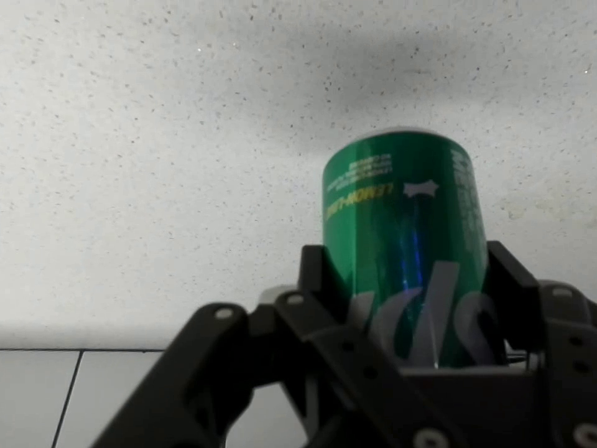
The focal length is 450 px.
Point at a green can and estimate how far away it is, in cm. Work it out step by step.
Location: (405, 246)
Edge pixels: (332, 264), (485, 239)
Apparent size = sqrt((485 - 332)^2 + (264 - 239)^2) = 155 px
Real size: about 5.0 cm
Depth = focal length * real size / apparent size = 450 * 5.0 / 155 = 14.5 cm
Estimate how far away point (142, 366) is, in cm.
62.2
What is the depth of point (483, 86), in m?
0.313
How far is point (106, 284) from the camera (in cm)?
49.6
